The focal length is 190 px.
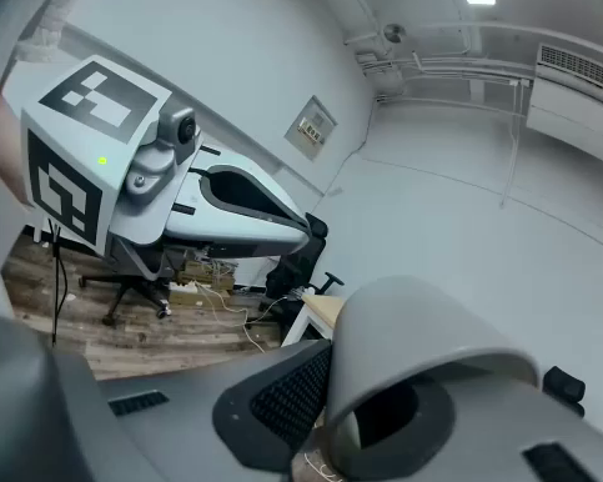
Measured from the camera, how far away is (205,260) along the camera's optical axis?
60.52 inches

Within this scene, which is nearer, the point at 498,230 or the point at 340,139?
the point at 498,230

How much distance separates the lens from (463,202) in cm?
124.5

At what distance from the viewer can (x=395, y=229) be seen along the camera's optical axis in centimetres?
162.1

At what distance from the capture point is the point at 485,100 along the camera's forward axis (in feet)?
3.63

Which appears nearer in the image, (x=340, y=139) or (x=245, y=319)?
(x=245, y=319)

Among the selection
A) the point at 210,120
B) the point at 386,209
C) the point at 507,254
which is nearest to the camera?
the point at 507,254

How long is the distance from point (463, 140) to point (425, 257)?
4.282ft

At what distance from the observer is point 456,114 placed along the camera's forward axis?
4.681 feet

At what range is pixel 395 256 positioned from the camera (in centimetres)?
154.8

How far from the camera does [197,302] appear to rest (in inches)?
57.40

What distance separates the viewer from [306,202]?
2156 mm

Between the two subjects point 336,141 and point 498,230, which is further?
point 336,141

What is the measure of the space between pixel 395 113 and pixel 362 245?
1.82 metres

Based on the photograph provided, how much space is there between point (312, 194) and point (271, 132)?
0.81 metres

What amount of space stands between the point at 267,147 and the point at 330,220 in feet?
3.36

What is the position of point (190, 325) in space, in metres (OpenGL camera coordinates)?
(-0.819, -0.591, -1.231)

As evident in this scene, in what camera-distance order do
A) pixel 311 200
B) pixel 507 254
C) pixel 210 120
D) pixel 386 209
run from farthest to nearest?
pixel 311 200
pixel 386 209
pixel 210 120
pixel 507 254

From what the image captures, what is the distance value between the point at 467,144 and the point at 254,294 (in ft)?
9.00

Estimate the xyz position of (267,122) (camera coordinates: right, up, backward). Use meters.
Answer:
(-0.324, 1.041, -1.548)

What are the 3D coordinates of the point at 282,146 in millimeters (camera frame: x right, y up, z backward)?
(-197, 898, -1727)

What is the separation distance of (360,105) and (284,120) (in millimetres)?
1074

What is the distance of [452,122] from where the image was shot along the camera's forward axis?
1447mm
